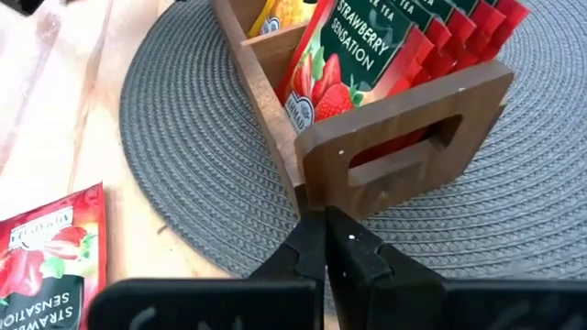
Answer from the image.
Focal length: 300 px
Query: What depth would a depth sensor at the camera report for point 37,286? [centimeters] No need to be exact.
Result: approx. 13 centimeters
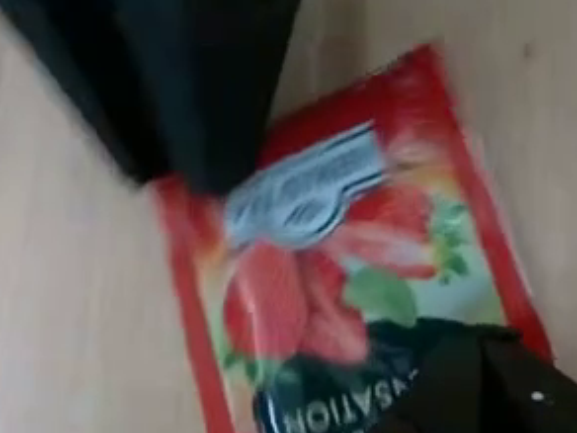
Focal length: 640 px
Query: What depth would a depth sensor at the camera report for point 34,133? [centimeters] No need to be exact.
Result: approx. 14 centimeters
